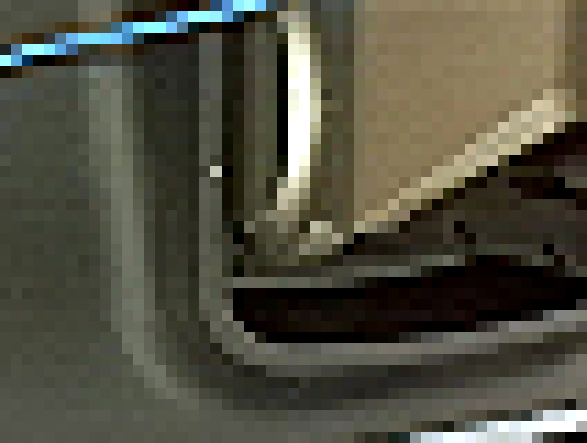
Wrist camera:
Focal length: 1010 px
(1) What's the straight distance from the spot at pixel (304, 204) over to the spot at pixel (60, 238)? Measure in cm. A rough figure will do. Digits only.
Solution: 10
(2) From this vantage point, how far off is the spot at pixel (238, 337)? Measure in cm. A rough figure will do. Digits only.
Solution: 38
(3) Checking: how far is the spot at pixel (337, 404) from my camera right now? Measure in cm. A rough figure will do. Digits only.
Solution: 42
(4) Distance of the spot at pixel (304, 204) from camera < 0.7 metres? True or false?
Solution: True
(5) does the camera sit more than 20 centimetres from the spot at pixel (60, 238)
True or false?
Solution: True
